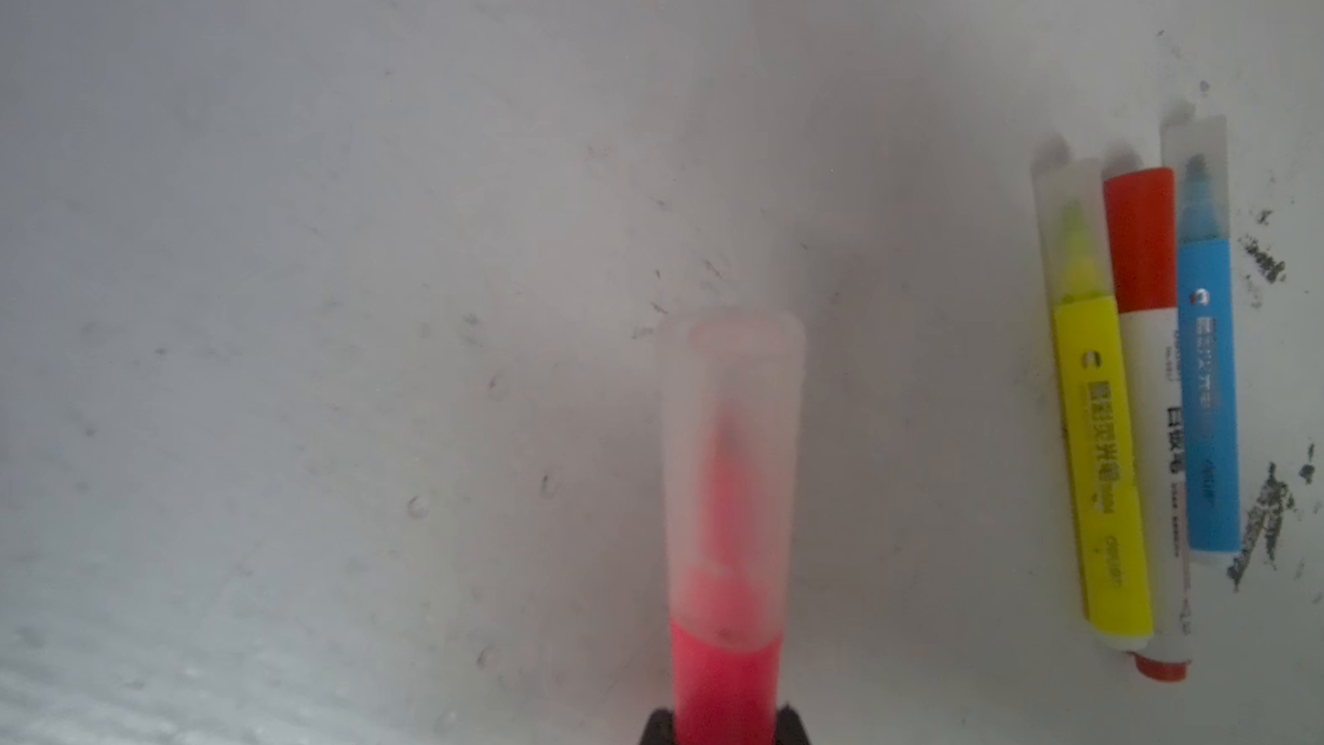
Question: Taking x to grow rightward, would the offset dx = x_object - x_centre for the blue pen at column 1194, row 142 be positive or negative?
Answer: Positive

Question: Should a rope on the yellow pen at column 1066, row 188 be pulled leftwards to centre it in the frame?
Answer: Yes

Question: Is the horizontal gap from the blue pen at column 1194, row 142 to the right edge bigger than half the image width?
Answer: No

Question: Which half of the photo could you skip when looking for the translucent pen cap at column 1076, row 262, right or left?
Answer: Left

